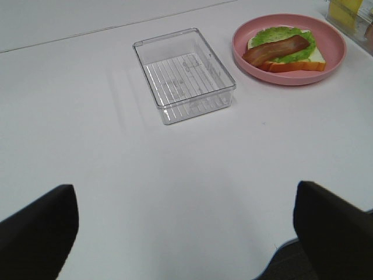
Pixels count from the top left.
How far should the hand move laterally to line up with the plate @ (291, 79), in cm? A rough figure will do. Right: 19 cm.
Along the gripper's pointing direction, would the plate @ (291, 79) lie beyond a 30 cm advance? Yes.
